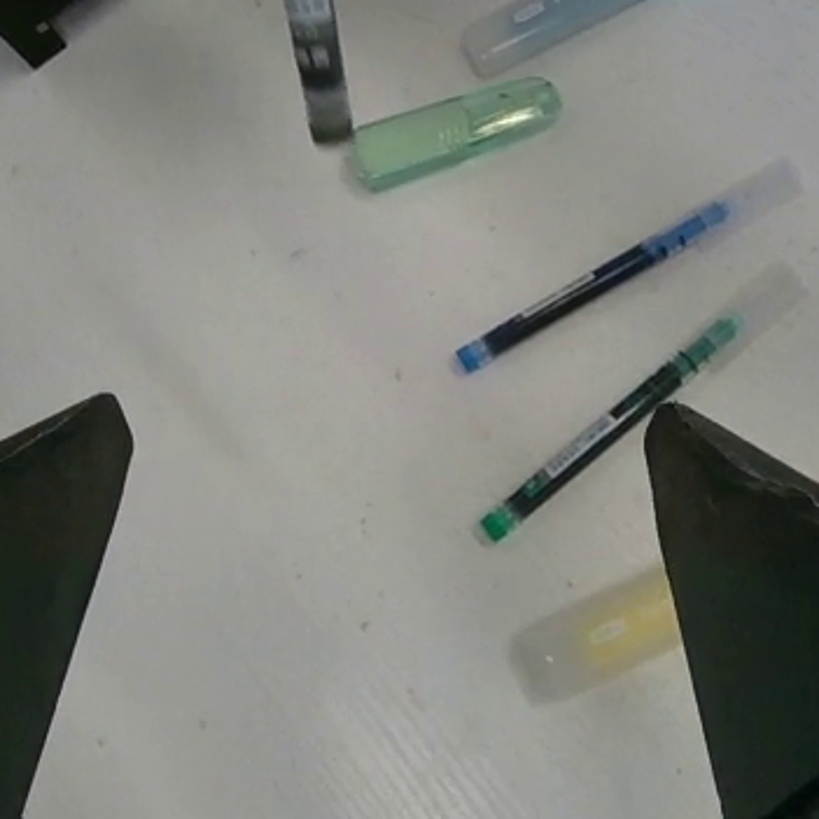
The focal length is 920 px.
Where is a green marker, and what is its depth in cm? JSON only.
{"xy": [460, 138], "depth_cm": 35.8}
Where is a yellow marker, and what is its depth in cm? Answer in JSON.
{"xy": [610, 633], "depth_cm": 29.4}
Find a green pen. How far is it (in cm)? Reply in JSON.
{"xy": [631, 404], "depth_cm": 31.8}
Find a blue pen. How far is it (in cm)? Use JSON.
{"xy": [631, 269], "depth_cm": 33.4}
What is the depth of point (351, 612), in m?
0.319
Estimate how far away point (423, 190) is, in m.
0.367
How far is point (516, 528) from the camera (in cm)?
31.8
